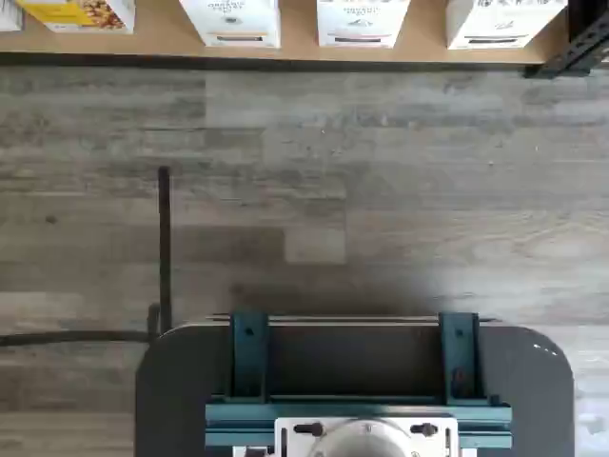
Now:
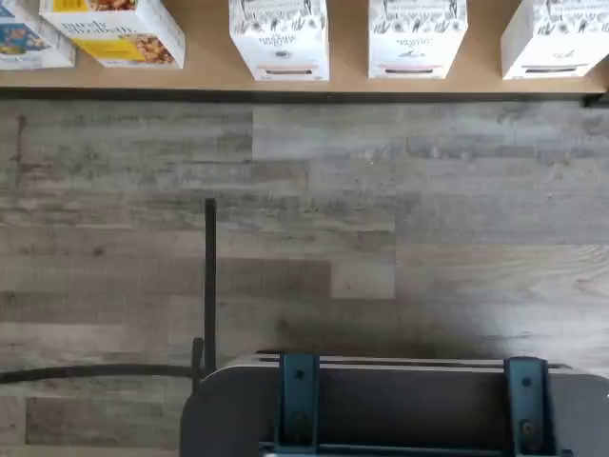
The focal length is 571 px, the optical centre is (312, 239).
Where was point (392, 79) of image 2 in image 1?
[342, 48]
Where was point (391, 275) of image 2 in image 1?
[342, 241]
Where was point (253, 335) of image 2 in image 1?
[209, 300]
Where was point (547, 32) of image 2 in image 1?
[487, 4]
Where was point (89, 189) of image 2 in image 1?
[40, 157]
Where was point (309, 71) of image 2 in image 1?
[260, 38]
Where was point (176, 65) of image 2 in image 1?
[126, 30]
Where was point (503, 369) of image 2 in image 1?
[438, 323]
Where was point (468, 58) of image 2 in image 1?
[414, 28]
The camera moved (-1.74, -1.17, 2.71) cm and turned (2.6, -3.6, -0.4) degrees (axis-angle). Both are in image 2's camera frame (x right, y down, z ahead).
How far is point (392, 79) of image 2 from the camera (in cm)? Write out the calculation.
Same point in image 1: (342, 48)
Lens distortion: small
Corrected for the turn = (342, 48) rotated by (-2.6, 3.6, 0.4) degrees = (379, 76)
Disparity in x = 379 − 392 = -13 px
Pixels from centre = 379 − 312 = 67 px
Depth = (focal length × move right − pixels from centre × move ahead) ÷ disparity = (571 × (-1.74) − 67 × 2.71) ÷ (-13) = (-993.54 − 181.57) ÷ (-13) = -1175.11 ÷ (-13) = 90.4 cm
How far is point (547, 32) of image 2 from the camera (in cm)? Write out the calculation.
Same point in image 1: (487, 4)
Lens distortion: small
Corrected for the turn = (487, 4) rotated by (-2.6, 3.6, 0.4) degrees = (525, 30)
Disparity in x = 525 − 547 = -22 px
Pixels from centre = 525 − 312 = 213 px
Depth = (focal length × move right − pixels from centre × move ahead) ÷ disparity = (571 × (-1.74) − 213 × 2.71) ÷ (-22) = (-993.54 − 577.23) ÷ (-22) = -1570.77 ÷ (-22) = 71.4 cm
